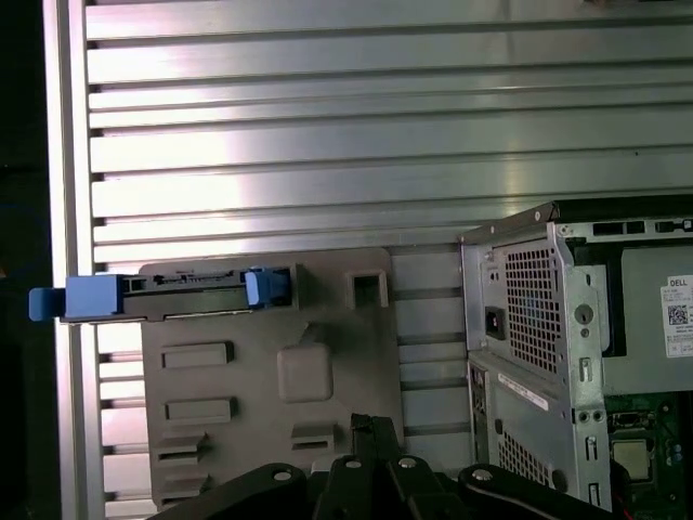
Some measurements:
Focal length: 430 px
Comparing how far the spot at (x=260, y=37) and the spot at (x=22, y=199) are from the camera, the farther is the spot at (x=22, y=199).
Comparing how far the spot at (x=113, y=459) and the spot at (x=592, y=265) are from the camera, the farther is the spot at (x=113, y=459).
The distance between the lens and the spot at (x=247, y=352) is 0.366 meters.
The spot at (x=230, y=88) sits 0.381 meters from the camera.
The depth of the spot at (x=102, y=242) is 0.375 meters.
